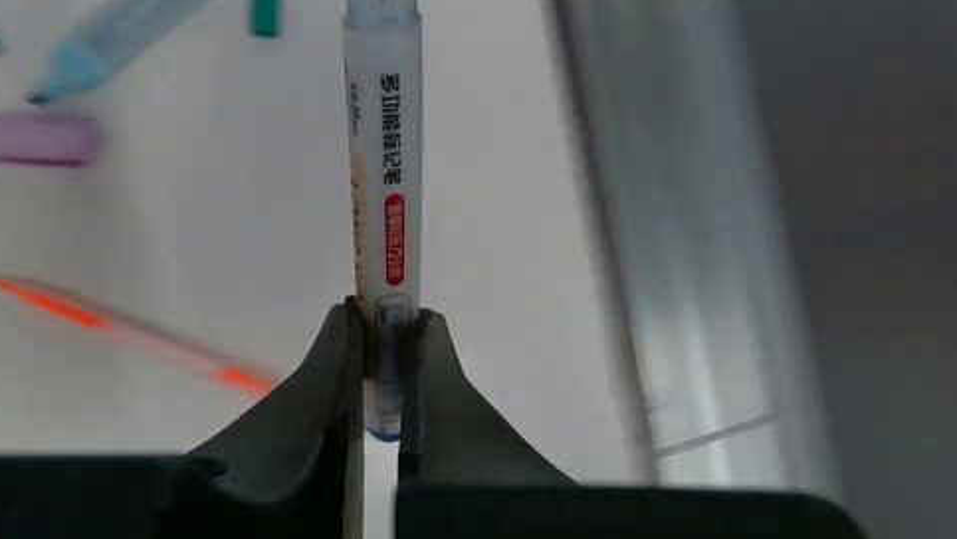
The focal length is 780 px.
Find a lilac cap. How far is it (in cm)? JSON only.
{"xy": [22, 137], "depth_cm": 29.1}
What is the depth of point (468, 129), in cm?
36.2
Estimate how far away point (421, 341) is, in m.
0.124
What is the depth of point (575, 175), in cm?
37.7
